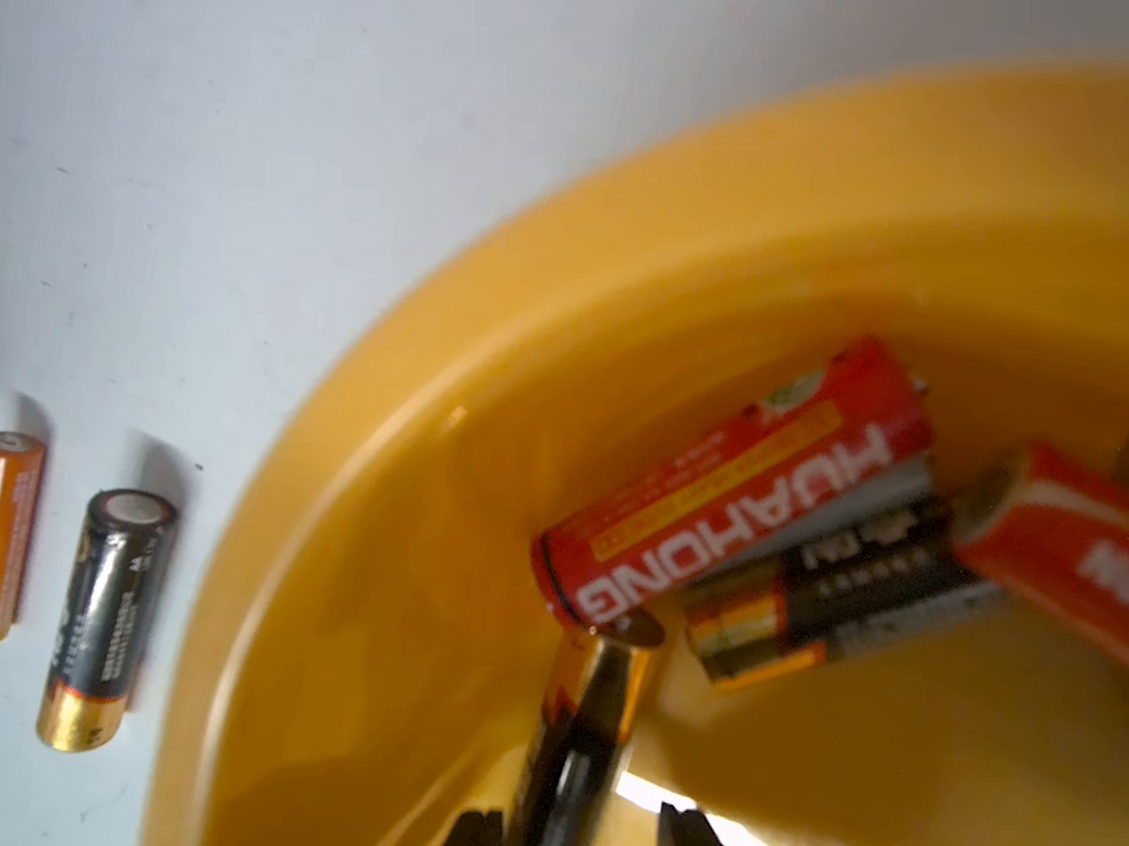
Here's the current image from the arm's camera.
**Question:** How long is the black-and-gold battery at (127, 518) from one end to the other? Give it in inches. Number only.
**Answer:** 2.0

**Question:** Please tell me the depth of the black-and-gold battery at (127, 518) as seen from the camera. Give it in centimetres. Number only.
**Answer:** 12.1

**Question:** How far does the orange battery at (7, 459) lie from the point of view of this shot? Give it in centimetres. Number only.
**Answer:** 12.7

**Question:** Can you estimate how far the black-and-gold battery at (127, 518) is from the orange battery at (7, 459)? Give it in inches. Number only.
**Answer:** 1.1

